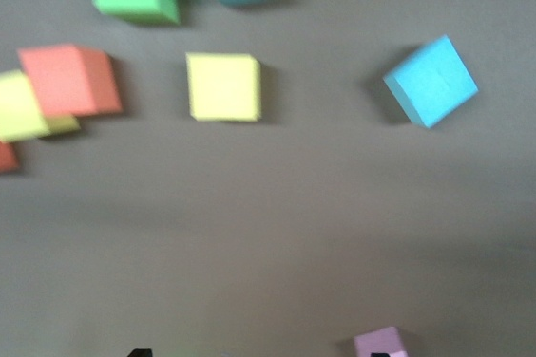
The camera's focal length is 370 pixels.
Question: Of the two, the orange block near 71,80 and the pink matte foam cube near 382,341, which one is farther back?
Answer: the pink matte foam cube

Question: How much jaw opening does the yellow block near 223,80 require?
Answer: 7.1 cm

